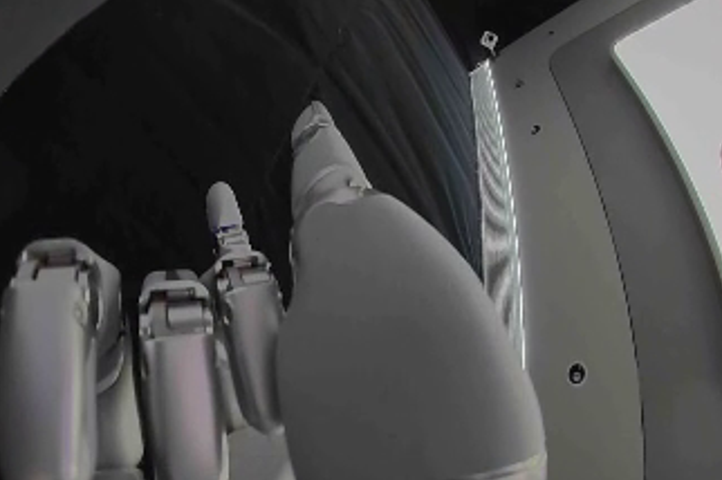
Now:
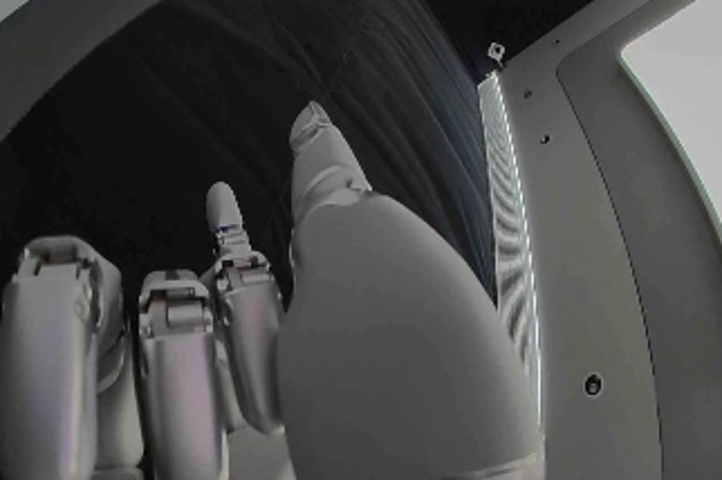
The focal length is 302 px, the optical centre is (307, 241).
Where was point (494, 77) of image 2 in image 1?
[486, 65]
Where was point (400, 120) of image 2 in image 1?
[388, 101]
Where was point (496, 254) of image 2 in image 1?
[483, 240]
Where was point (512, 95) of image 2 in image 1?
[504, 84]
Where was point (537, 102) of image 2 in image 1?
[528, 92]
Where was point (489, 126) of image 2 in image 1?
[480, 114]
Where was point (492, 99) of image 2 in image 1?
[483, 87]
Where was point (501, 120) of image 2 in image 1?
[492, 108]
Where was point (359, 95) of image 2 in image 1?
[348, 75]
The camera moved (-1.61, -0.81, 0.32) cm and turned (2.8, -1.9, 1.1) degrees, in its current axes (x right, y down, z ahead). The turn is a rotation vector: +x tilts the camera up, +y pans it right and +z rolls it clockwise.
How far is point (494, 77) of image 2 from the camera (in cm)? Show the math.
Same point in image 1: (486, 65)
Lens distortion: too large to triangulate
Estimated depth: about 262.7 cm
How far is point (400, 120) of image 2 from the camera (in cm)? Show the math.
Same point in image 1: (388, 101)
Lens distortion: too large to triangulate
Estimated depth: about 109.1 cm
